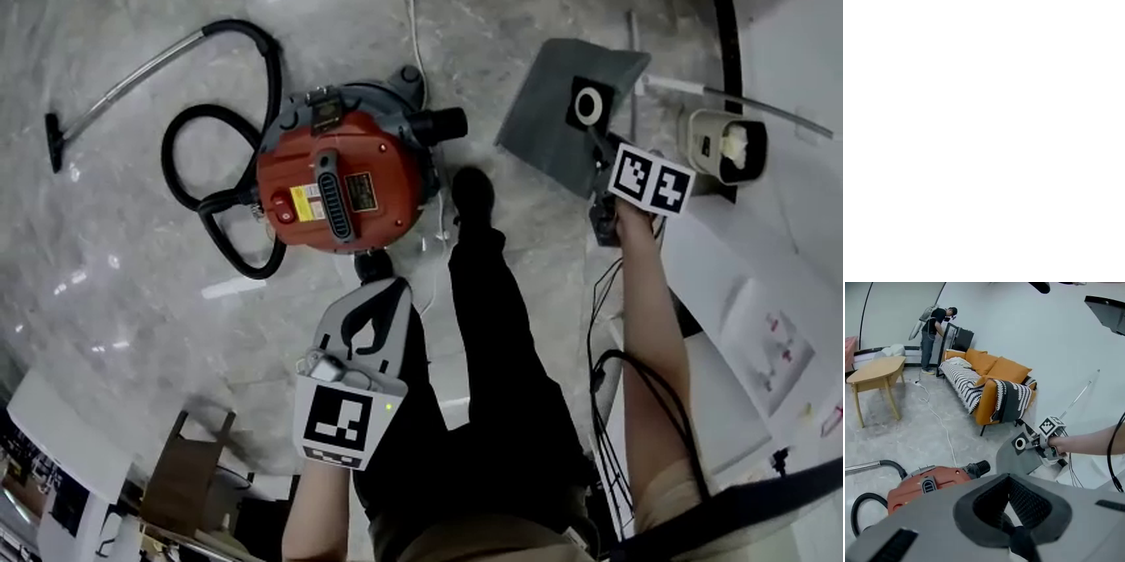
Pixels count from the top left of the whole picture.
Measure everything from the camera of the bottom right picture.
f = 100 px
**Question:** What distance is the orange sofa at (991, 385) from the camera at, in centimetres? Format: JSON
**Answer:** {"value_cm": 67.6}

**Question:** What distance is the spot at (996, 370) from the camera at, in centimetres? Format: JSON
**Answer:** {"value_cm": 117.0}

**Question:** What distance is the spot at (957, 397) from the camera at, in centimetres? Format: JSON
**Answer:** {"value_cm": 148.6}

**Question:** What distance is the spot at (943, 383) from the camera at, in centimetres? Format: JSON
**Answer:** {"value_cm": 172.0}

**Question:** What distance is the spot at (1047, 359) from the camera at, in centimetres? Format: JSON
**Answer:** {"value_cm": 87.4}

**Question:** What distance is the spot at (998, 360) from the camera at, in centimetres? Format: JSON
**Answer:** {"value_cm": 118.4}

